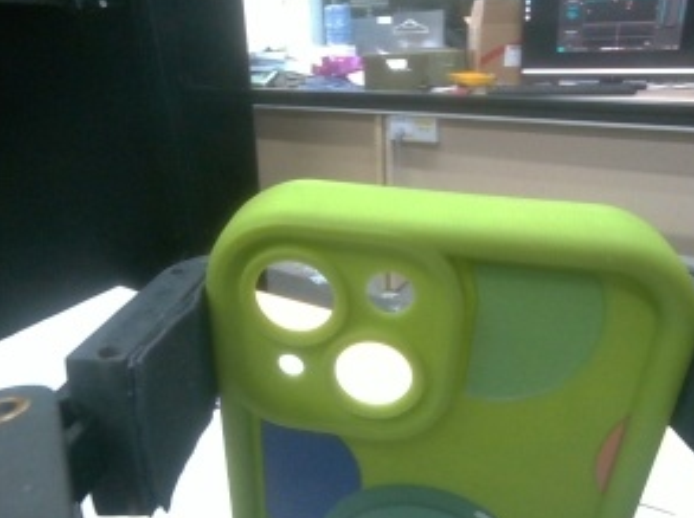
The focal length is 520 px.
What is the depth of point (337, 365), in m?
0.09
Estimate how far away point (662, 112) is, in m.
0.98
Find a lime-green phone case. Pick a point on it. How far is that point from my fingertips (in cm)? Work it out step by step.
Where the fingertips would meet: at (424, 276), depth ≈ 11.2 cm
Lime-green phone case: at (458, 405), depth ≈ 8.6 cm
Ahead = object depth − fingertip depth = 8.6 − 11.2 = -2.6 cm
Right of the fingertips ≈ 0.4 cm
Down from the fingertips ≈ 2.0 cm
Straight-line distance = √(ahead² + right² + down²) = √((-2.6)² + 0.4² + 2.0²) = 3.3 cm
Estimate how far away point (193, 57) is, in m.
1.40
